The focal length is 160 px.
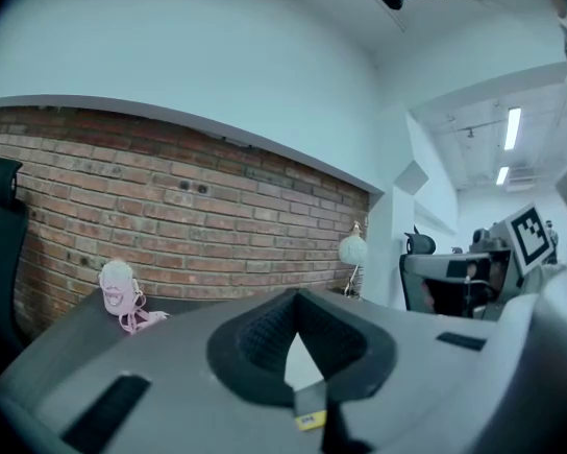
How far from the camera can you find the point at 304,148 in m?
0.625

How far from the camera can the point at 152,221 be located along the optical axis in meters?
0.501

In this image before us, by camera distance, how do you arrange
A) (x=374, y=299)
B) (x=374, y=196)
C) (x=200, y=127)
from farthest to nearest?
(x=374, y=196), (x=374, y=299), (x=200, y=127)

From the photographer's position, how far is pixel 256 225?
68.8cm

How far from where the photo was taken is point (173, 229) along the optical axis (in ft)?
1.764

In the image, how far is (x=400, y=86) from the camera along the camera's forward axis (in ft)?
2.754

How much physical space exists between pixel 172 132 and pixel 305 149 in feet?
1.850

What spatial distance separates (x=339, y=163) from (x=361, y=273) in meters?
0.790

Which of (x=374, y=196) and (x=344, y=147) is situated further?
(x=374, y=196)

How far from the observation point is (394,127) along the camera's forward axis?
2.783 ft

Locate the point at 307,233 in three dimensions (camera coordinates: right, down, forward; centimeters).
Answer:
(12.7, 3.4, 81.4)

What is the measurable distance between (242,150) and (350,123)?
66.0 cm

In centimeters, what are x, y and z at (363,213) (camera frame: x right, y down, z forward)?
(56.4, -9.0, 102.8)

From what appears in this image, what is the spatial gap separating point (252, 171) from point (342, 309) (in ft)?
2.242

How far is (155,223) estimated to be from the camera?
507 mm

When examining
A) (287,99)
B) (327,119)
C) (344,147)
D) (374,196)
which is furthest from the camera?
(374,196)

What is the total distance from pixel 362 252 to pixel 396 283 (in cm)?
58.2

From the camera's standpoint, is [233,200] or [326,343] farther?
[233,200]

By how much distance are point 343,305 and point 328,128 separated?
840 millimetres

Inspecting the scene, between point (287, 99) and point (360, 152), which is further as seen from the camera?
point (360, 152)

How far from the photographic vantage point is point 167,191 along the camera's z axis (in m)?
0.519

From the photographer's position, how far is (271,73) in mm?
532

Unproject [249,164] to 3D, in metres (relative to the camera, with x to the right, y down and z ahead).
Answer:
(-0.153, -0.274, 0.659)
